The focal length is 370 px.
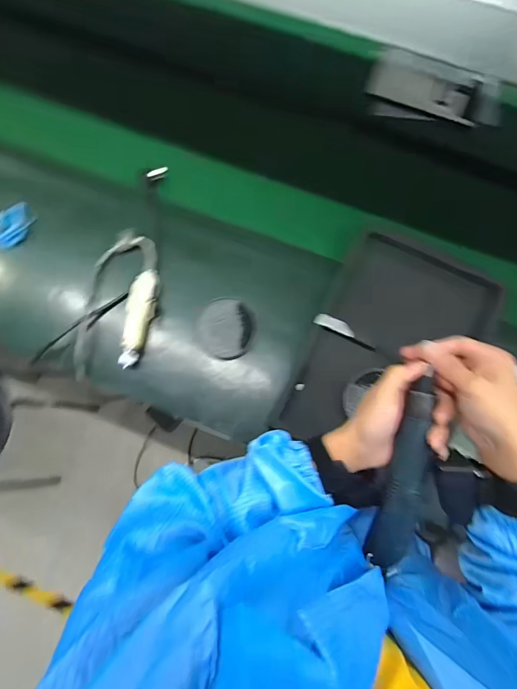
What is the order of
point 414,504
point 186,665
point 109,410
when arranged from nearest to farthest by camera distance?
point 186,665 → point 414,504 → point 109,410

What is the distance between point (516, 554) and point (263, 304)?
570 millimetres

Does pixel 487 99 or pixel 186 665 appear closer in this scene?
pixel 186 665

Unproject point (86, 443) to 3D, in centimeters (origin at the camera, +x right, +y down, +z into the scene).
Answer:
(-63.2, 36.4, 136.9)

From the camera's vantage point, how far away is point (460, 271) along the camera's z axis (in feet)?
2.283

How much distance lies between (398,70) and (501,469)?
0.947m

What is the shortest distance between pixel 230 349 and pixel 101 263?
30.9 centimetres

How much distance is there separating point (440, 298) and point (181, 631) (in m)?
0.678

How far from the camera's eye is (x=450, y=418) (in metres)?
0.352

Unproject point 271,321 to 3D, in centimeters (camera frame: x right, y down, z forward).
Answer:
(2.7, -4.7, 78.0)

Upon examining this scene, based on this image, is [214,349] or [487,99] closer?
[214,349]

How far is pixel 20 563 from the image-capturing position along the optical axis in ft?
4.300

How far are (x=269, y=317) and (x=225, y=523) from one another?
48.8 centimetres

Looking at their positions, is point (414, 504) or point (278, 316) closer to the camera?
point (414, 504)

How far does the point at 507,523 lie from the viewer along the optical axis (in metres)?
0.333

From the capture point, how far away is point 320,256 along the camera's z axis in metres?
0.730

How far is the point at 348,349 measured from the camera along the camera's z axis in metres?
0.741

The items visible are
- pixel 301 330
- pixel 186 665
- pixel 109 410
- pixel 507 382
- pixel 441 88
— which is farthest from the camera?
pixel 109 410

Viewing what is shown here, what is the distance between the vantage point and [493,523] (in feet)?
1.125

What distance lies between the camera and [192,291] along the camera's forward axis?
2.565 feet

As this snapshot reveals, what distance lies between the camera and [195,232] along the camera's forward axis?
2.525 ft

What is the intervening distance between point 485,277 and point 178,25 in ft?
2.271

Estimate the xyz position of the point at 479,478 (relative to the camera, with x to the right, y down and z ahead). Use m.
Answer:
(0.203, 0.123, 0.343)
